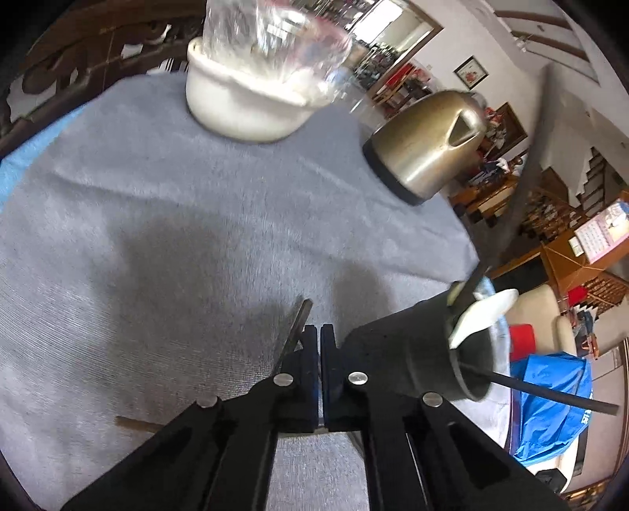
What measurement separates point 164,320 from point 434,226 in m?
0.454

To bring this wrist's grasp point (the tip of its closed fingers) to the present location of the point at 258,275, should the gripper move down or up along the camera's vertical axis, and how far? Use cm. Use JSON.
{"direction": "up", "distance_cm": 3.1}

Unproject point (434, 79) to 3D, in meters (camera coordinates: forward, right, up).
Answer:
(2.747, 2.025, 3.216)

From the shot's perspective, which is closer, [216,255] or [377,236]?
[216,255]

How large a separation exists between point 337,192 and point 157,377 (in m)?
0.263

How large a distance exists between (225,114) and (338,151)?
0.646 ft

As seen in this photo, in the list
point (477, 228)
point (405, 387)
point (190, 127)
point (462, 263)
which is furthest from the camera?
point (477, 228)

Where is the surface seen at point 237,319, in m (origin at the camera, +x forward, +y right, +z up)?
(0.156, -0.052, -0.034)

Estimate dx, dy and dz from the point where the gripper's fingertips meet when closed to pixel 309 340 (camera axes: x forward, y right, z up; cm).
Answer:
(-2.2, -0.2, 0.3)

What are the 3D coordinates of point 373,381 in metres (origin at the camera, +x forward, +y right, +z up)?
(0.079, 0.021, -0.040)

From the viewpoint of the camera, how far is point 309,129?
324mm

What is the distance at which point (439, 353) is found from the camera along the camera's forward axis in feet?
0.370

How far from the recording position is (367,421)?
0.205 feet

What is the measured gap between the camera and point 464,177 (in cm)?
363.8

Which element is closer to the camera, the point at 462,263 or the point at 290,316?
the point at 290,316

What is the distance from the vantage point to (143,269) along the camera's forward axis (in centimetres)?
13.1

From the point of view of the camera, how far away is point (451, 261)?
1.322 feet

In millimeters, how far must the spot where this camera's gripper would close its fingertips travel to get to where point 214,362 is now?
67

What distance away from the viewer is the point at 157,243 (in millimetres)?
143

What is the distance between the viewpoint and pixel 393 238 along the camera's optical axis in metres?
0.309

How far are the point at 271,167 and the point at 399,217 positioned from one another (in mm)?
206

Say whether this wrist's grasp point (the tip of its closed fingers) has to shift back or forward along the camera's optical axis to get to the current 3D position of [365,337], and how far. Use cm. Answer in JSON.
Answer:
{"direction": "forward", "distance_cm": 4.1}

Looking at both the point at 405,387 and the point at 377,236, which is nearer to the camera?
the point at 405,387

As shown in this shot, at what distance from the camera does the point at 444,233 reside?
44.0 centimetres

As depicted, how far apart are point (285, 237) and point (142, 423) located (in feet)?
0.597

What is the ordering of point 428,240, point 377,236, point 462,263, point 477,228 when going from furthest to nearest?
1. point 477,228
2. point 462,263
3. point 428,240
4. point 377,236

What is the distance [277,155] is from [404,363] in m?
0.244
